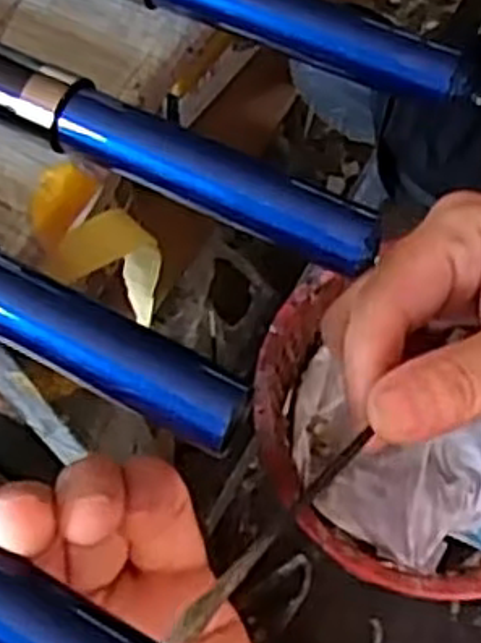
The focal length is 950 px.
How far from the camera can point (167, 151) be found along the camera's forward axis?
0.724 ft

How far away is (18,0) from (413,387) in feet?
0.49

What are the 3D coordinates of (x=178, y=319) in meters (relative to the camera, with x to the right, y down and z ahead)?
(-0.066, -0.004, 1.025)

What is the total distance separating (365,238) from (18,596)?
0.10 meters

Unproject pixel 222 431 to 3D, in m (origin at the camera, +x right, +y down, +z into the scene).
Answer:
(-0.004, 0.021, 0.197)

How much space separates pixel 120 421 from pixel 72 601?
334 mm

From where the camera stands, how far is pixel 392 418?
9.46 inches

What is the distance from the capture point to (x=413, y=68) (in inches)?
8.90

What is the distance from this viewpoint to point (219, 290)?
1085 mm

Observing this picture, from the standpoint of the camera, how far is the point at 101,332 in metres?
0.20

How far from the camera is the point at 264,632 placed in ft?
3.13

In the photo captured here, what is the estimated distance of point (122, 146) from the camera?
0.733 feet

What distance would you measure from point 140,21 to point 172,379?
0.11 m

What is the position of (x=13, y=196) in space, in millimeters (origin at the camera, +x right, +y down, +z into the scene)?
(-57, -31, 234)

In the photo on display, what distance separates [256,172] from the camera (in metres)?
0.21

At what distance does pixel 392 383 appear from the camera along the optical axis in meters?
0.24
